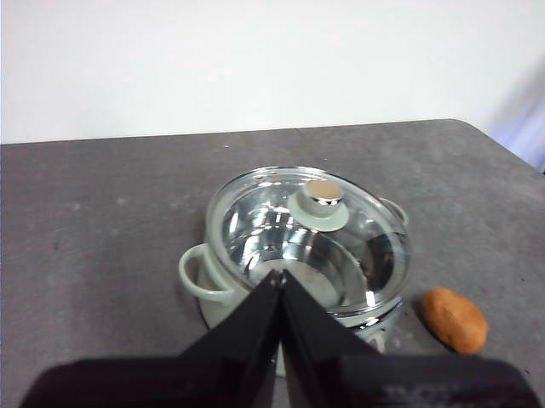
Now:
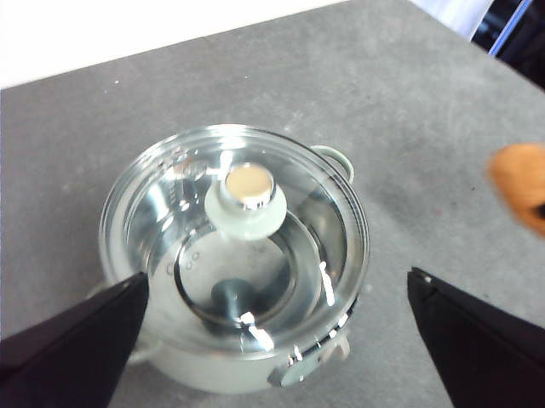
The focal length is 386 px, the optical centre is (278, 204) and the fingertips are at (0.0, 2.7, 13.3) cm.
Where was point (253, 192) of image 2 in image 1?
[326, 196]
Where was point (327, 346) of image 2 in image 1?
[367, 333]
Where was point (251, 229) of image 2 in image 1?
[319, 224]
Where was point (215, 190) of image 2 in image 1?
[297, 196]
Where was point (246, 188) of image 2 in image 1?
[321, 193]
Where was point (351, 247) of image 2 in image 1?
[396, 269]
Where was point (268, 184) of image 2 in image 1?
[338, 194]
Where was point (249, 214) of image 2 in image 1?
[319, 214]
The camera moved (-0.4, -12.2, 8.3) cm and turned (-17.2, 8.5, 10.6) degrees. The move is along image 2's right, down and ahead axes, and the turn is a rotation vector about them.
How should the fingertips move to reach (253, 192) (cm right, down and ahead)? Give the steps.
Match in image 1: (326, 196)
Lens distortion: small
With the camera's turn undone = (326, 196) rotated by (17.2, -8.5, -10.6) degrees = (256, 73)
Disparity in y = 73 - 192 = -119 px
Pixels from centre = 73 - 204 = -131 px
Depth = (focal length × move down - pixels from centre × move ahead) / disparity = (386 × (-12.2) - (-131) × 8.3) / (-119) = (-4709.2 - (-1087.3)) / (-119) = -3621.9 / (-119) = 30.4 cm
Right of the camera = (x - centre x) × depth / focal length = (253 - 278) × 30.4 / 386 = -2.0 cm
Down from the camera = (y - centre y) × depth / focal length = (192 - 204) × 30.4 / 386 = -0.9 cm
Offset = (right, down, depth) - fingertips = (-2.0, -0.9, 30.4) - (0.0, 2.7, 13.3) = (-2.0, -3.6, 17.1) cm
Is that point where the fingertips would close? no
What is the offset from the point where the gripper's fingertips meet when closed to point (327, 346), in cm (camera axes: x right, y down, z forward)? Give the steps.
Match in image 1: (367, 333)
Lens distortion: small
With the camera's turn undone = (367, 333) rotated by (17.2, -8.5, -10.6) degrees = (316, 200)
Disparity in y = 200 - 346 = -146 px
Pixels from centre = 200 - 204 = -4 px
Depth = (focal length × move down - pixels from centre × move ahead) / disparity = (386 × (-12.2) - (-4) × 8.3) / (-146) = (-4709.2 - (-33.2)) / (-146) = -4676 / (-146) = 32.0 cm
Right of the camera = (x - centre x) × depth / focal length = (327 - 278) × 32.0 / 386 = 4.1 cm
Down from the camera = (y - centre y) × depth / focal length = (346 - 204) × 32.0 / 386 = 11.8 cm
Offset = (right, down, depth) - fingertips = (4.1, 11.8, 32.0) - (0.0, 2.7, 13.3) = (4.1, 9.1, 18.7) cm
Is that point where the fingertips would close? no
